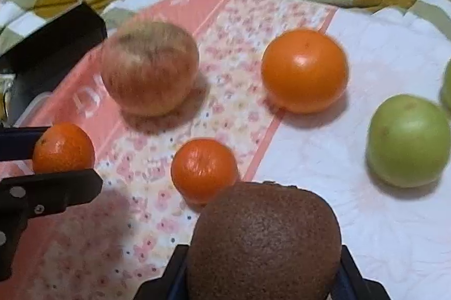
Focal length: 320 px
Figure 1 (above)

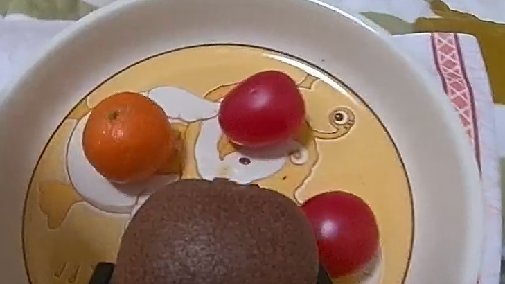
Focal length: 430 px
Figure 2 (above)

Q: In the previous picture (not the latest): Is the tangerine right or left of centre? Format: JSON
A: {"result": "right"}
